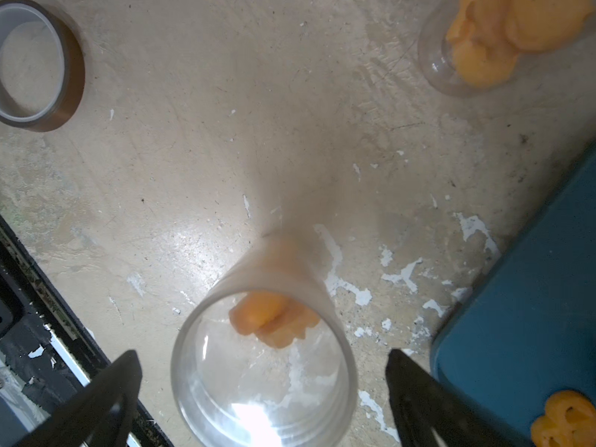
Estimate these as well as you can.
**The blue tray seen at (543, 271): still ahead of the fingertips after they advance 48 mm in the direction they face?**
yes

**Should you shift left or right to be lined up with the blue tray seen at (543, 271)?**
right

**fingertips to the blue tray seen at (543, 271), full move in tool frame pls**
right: 199 mm, down: 21 mm, forward: 84 mm

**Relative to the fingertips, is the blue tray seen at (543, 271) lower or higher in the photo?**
higher

